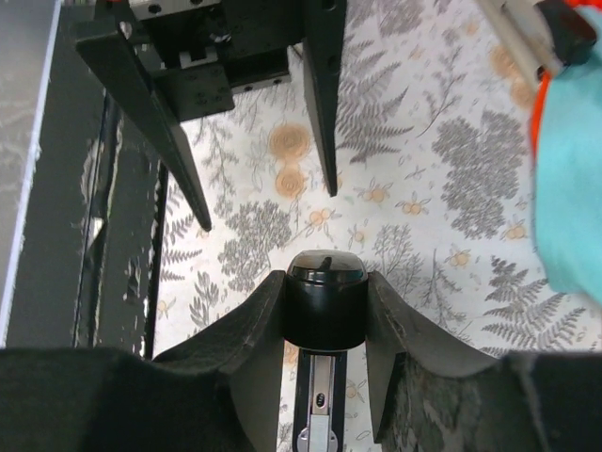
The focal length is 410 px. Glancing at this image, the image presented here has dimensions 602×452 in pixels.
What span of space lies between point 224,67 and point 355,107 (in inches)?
6.76

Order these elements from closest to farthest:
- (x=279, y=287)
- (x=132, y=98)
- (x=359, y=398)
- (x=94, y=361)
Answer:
(x=94, y=361)
(x=279, y=287)
(x=132, y=98)
(x=359, y=398)

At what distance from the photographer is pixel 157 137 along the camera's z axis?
225 millimetres

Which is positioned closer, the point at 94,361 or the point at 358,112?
the point at 94,361

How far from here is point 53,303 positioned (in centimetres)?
36.5

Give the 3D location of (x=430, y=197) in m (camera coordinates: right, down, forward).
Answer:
(0.120, -0.026, 0.369)

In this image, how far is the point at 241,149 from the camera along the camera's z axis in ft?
1.293

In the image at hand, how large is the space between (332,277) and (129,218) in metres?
0.305

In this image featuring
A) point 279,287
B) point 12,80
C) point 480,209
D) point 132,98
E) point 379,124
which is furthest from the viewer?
point 12,80

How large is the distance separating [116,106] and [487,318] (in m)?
0.402

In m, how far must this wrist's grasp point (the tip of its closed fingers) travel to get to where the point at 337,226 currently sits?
0.222

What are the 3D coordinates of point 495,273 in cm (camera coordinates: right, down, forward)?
(17.2, 4.2, 34.7)

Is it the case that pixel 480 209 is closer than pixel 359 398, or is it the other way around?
pixel 359 398

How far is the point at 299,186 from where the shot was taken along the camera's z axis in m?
0.380

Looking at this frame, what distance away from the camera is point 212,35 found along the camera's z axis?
22.6cm

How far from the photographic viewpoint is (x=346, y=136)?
0.390m

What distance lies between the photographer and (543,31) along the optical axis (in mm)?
354

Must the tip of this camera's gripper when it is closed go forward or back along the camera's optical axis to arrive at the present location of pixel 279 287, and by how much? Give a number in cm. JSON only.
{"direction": "back", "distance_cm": 2.6}

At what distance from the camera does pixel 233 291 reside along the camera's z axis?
36.1 centimetres

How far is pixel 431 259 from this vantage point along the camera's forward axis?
0.355 metres

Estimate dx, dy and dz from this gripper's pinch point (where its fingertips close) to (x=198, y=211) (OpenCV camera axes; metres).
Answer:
(-0.071, -0.029, 0.099)

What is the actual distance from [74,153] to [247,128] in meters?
0.165

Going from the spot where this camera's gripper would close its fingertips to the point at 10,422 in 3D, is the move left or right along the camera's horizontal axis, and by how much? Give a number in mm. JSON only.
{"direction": "left", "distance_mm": 31}

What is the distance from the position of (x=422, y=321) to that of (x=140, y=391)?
7.0 centimetres

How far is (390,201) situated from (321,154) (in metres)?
0.142

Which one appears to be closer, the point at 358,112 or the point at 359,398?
the point at 359,398

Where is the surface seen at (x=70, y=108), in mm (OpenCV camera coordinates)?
(-225, -115, 413)
